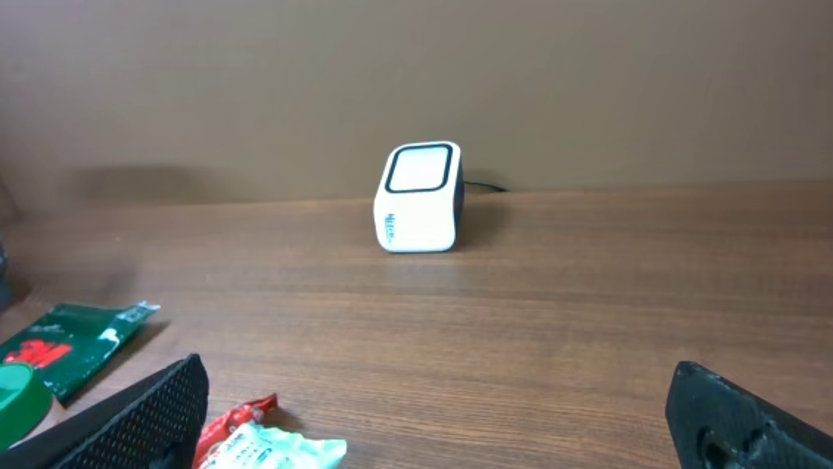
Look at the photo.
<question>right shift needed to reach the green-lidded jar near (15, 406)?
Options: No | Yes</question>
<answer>No</answer>
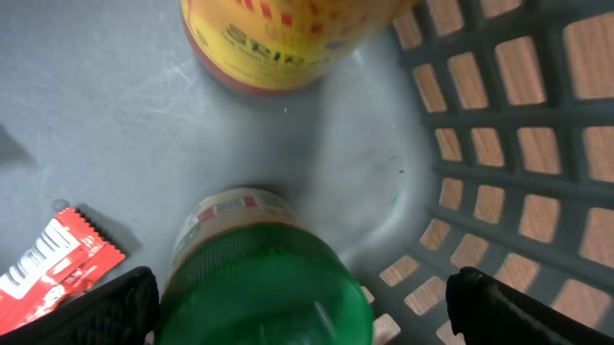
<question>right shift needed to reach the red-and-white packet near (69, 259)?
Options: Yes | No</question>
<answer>No</answer>
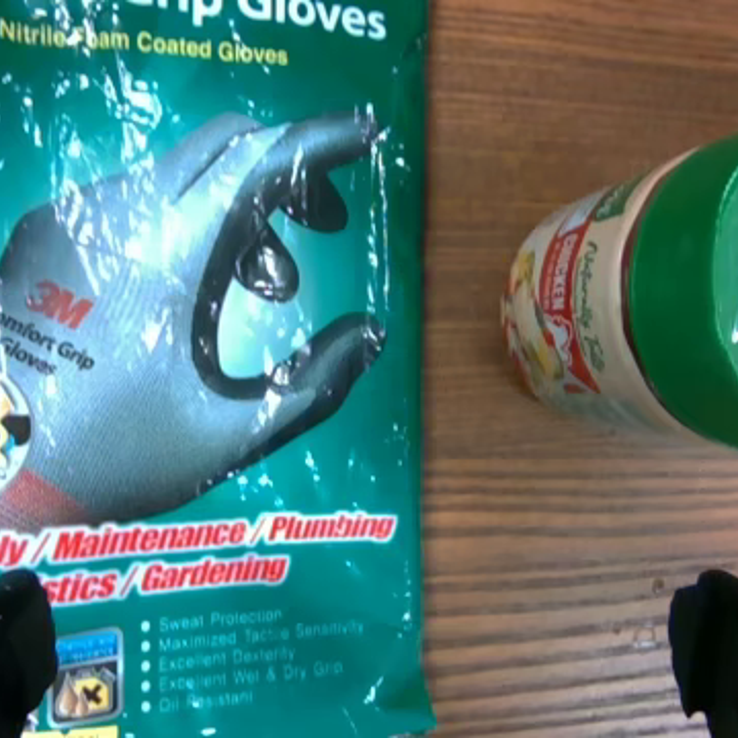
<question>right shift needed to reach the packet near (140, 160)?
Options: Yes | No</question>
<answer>No</answer>
